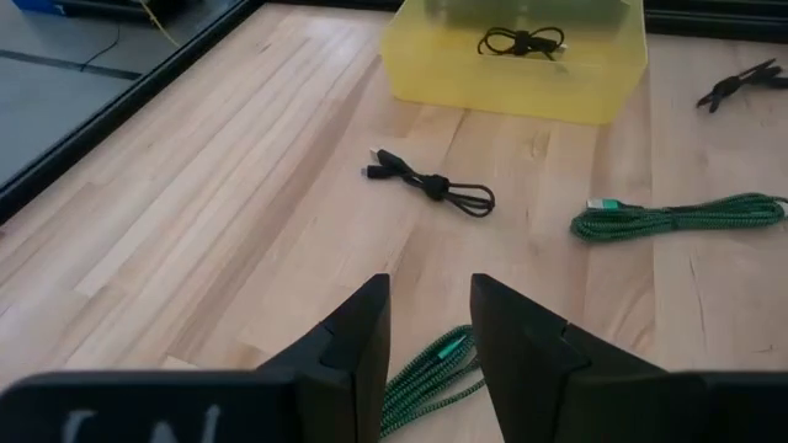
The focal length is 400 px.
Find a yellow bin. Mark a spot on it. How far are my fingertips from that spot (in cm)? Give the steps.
Where the fingertips would meet: pixel (434, 295), depth: about 11.0 cm
Yellow bin: pixel (575, 87), depth: about 37.8 cm
Ahead = object depth - fingertip depth = 37.8 - 11.0 = 26.8 cm
Right of the fingertips: about 16.0 cm
Down from the fingertips: about -15.0 cm
Total distance = sqrt(ahead^2 + right^2 + down^2) = sqrt(26.8^2 + 16.0^2 + (-15.0)^2) = 34.6 cm
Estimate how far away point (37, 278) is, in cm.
34.3
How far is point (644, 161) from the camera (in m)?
0.37
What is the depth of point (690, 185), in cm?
34.9
